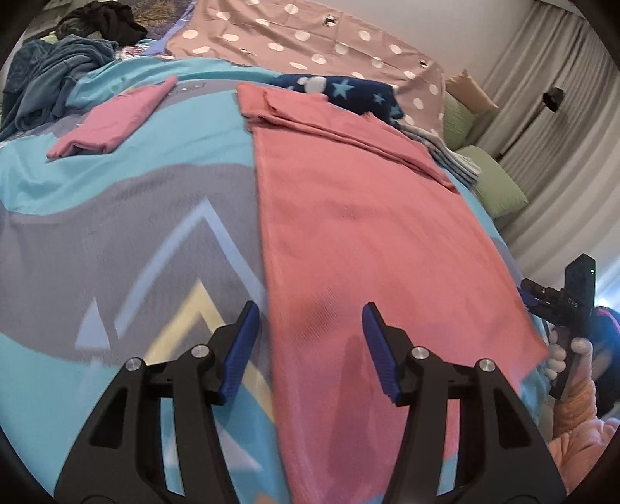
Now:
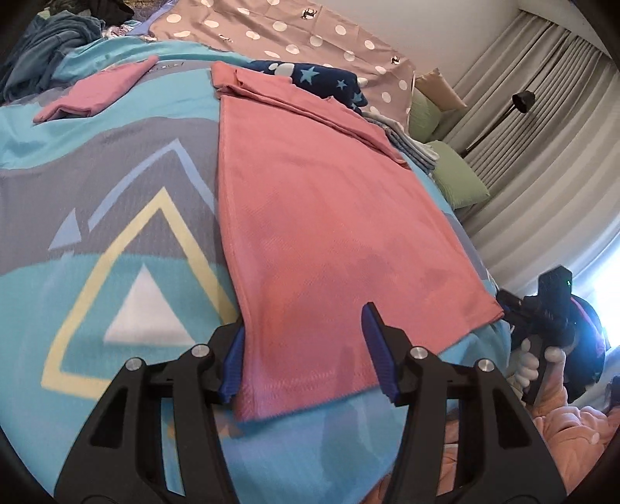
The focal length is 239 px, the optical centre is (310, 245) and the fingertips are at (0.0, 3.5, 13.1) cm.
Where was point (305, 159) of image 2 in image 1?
[356, 206]
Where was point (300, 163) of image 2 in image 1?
[352, 214]
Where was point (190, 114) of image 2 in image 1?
[220, 158]
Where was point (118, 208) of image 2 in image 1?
[148, 311]
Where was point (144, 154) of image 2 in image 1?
[169, 222]
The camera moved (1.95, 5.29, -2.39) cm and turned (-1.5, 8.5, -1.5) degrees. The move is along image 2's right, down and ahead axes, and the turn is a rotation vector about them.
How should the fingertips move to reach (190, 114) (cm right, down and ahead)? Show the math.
Match in image 1: (220, 158)
Lens distortion: too large to triangulate
Depth ≈ 20.3 cm
Right of the camera ≈ -12.7 cm
Down from the camera ≈ -13.9 cm
Offset = (right, down, depth) - fingertips = (-12.7, -13.9, 20.3) - (0.0, 3.5, 13.1) = (-12.7, -17.4, 7.2) cm
If I closed now, would that point be between the fingertips? no
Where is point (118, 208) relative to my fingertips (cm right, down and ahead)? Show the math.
Match in image 1: (148, 311)
Lens distortion: too large to triangulate
Depth ≈ 11.3 cm
Right of the camera ≈ -12.1 cm
Down from the camera ≈ -2.3 cm
Offset = (right, down, depth) - fingertips = (-12.1, -2.3, 11.3) - (0.0, 3.5, 13.1) = (-12.1, -5.8, -1.8) cm
If I closed now, would that point be between the fingertips? no
